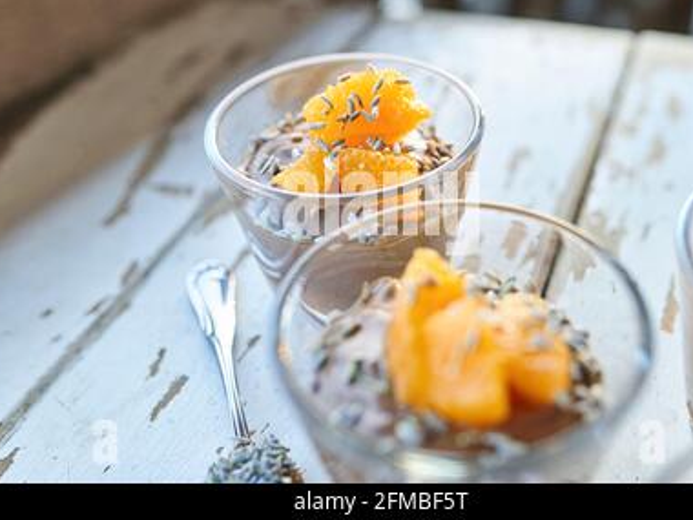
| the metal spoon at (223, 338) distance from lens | 39cm. |
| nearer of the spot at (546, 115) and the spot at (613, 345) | The spot at (613, 345). |
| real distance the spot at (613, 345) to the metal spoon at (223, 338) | 12cm. |
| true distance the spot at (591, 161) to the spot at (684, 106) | 5cm. |
